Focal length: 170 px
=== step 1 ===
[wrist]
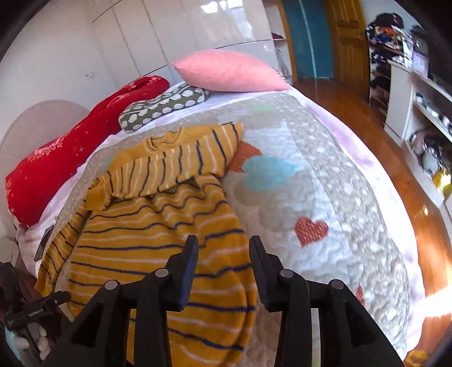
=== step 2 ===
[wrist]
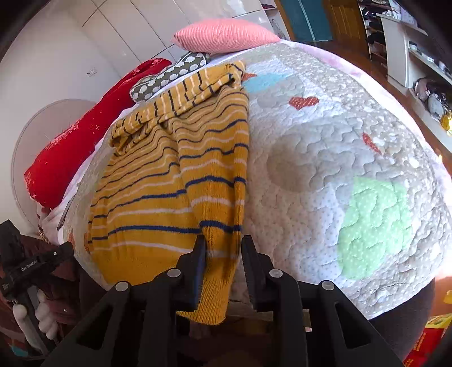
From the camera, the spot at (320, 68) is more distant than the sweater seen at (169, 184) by 3.8 cm.
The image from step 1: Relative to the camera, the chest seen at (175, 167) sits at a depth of 32.5 cm.
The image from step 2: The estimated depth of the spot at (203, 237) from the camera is 11.6 cm.
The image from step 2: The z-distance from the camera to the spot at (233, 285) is 12.6 cm.
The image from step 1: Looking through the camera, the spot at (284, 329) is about 4.6 cm away.
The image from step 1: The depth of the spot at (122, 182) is 34.3 cm.
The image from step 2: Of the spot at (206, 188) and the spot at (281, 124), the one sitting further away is the spot at (281, 124).
